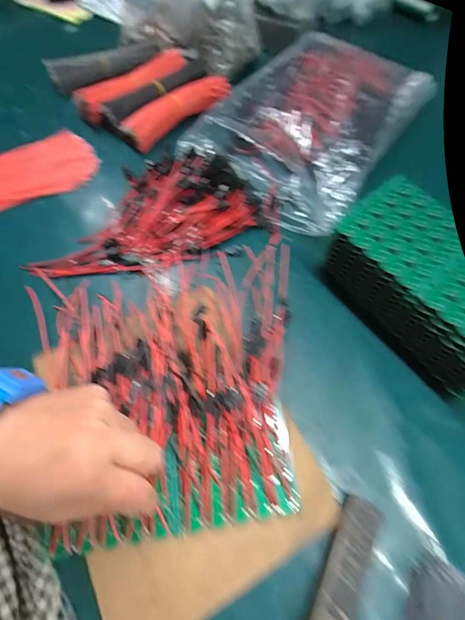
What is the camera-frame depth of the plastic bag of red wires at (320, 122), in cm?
46.0
